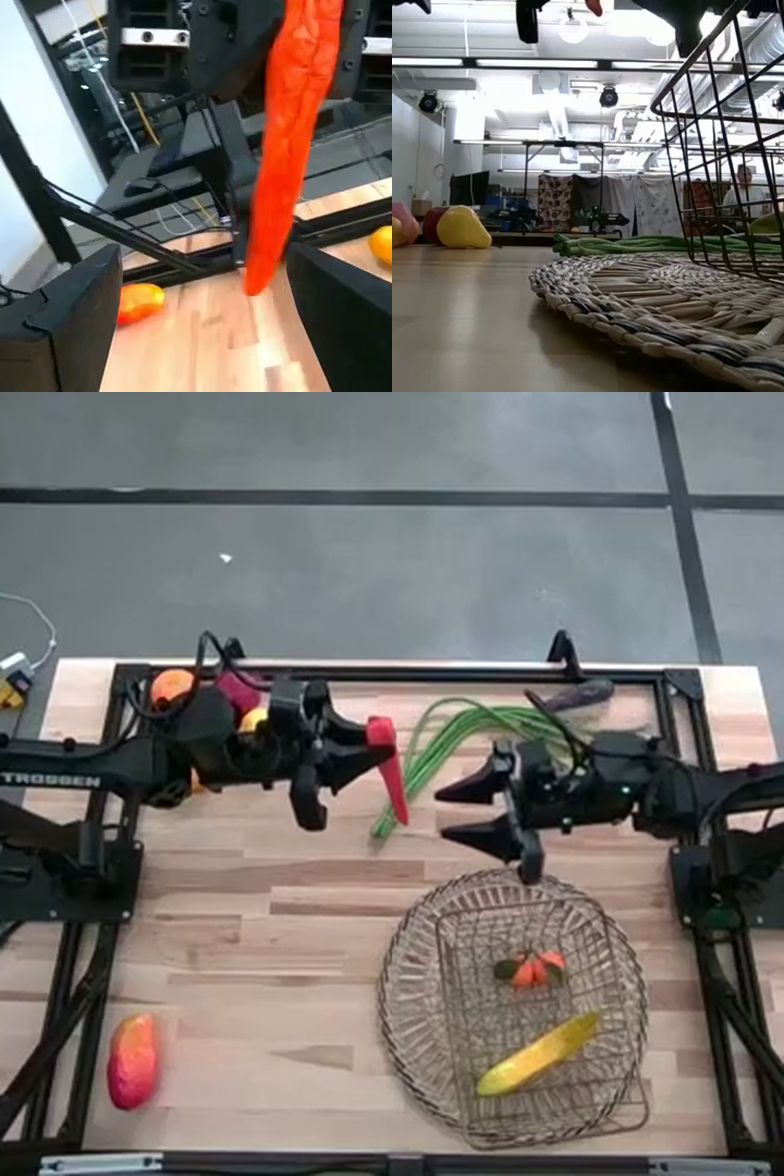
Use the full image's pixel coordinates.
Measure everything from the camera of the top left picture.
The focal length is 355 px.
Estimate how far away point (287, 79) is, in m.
0.114
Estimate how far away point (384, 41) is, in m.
0.187
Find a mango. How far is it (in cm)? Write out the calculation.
Location: (138, 302)
Edges: (141, 283), (141, 319)
Apparent size = 319 - 283 = 36 px
Real size ≈ 5.9 cm
Distance = focal length × real size / apparent size = 355 × 5.9 / 36 = 58.2 cm
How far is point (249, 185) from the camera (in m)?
0.570
